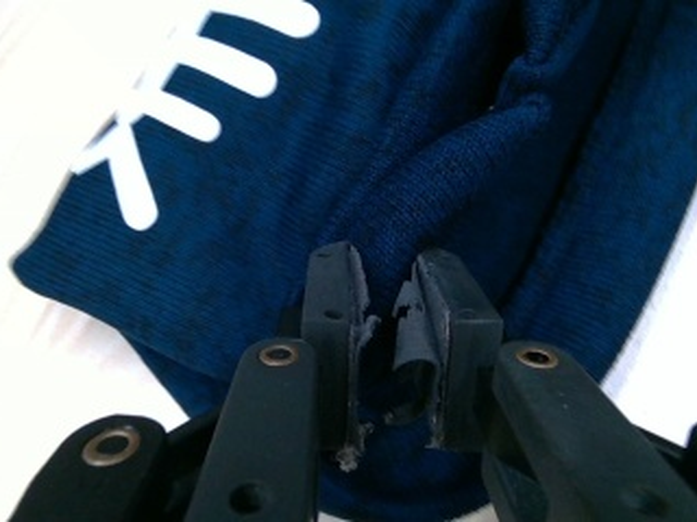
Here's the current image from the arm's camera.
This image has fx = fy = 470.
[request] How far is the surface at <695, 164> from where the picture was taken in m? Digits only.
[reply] 0.145
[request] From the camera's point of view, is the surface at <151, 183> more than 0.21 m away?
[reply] no
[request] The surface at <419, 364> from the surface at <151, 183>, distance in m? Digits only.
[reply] 0.104
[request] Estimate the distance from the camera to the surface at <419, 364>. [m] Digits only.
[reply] 0.085
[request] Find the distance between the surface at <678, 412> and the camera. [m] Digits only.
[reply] 0.127
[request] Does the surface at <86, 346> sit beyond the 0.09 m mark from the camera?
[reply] yes
